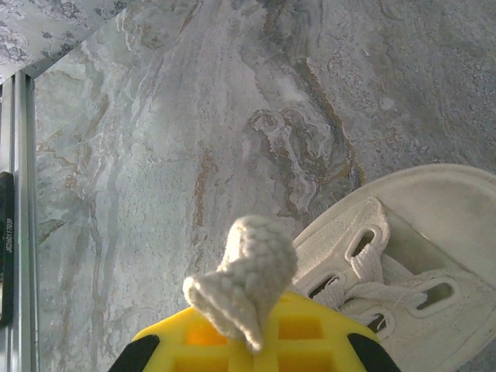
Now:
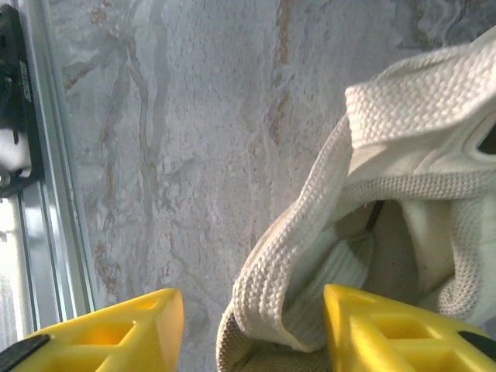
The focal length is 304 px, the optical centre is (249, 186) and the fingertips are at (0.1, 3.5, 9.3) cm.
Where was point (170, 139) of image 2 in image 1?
[115, 288]
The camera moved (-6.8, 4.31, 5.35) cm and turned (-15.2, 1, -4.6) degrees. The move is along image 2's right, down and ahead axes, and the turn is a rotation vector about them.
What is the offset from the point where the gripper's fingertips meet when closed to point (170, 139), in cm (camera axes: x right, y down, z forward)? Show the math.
Match in image 1: (115, 288)
Lens distortion: small
With the camera's turn undone = (115, 288) rotated by (15.2, -1, 4.6) degrees = (111, 194)
Shift in x = 111 − 170 = -59 px
Pixels from centre = 111 − 249 = -138 px
Depth = (focal length × move right − pixels from centre × move ahead) ÷ shift = (304 × (-6.8) − (-138) × 5.35) ÷ (-59) = (-2067.2 − (-738.3)) ÷ (-59) = -1328.9 ÷ (-59) = 22.5 cm
Right of the camera = (x − centre x) × depth ÷ focal length = (170 − 249) × 22.5 ÷ 304 = -5.8 cm
Down from the camera = (y − centre y) × depth ÷ focal length = (139 − 186) × 22.5 ÷ 304 = -3.5 cm
From the fingertips = (right, down, depth) − fingertips = (-5.8, -3.5, 22.5) − (0.1, 3.5, 9.3) = (-5.9, -7.0, 13.2) cm
Between the fingers? no
